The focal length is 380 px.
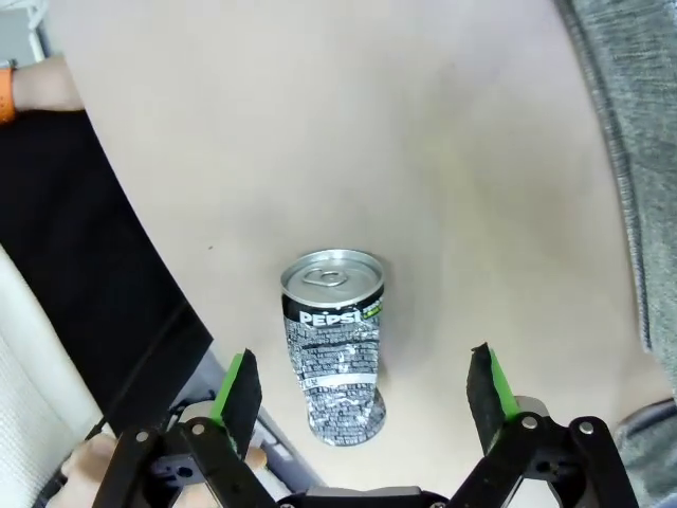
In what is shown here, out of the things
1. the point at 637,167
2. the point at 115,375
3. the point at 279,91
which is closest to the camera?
the point at 637,167

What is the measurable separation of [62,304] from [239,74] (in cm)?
22.1

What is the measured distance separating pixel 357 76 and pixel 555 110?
0.091 m

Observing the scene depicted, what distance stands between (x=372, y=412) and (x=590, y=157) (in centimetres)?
17.2

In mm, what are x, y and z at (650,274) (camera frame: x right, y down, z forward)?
(158, 8, 152)

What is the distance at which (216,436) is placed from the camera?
0.310 ft

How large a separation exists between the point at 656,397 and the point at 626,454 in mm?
47

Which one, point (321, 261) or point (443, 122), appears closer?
point (443, 122)

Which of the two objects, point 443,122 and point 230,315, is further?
point 230,315

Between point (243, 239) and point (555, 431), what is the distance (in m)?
0.184

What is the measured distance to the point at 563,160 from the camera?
0.498 feet

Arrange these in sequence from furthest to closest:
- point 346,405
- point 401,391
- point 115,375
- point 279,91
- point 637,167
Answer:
point 115,375, point 401,391, point 346,405, point 279,91, point 637,167

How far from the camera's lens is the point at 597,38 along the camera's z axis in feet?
0.375

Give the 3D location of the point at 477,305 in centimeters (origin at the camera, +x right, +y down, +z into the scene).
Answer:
(7.3, 2.5, 19.9)

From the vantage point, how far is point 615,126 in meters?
0.133

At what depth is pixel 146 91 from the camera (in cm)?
18.8

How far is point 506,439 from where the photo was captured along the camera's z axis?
8.7cm

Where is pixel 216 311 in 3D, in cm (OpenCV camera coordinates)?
(-8.7, 3.6, 25.3)

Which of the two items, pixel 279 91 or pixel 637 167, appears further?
pixel 279 91

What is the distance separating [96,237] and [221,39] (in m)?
0.200

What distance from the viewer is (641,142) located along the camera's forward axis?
12.5cm

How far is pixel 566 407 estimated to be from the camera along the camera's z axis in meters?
0.217

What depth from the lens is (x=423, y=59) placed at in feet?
0.489
